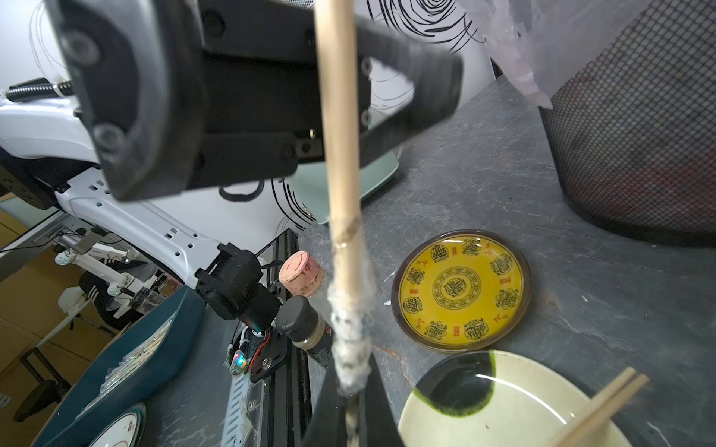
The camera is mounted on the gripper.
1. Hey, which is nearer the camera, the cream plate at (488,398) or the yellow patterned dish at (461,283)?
cream plate
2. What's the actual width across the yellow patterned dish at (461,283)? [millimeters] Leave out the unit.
146
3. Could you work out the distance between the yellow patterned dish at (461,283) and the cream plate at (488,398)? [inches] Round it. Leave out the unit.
4
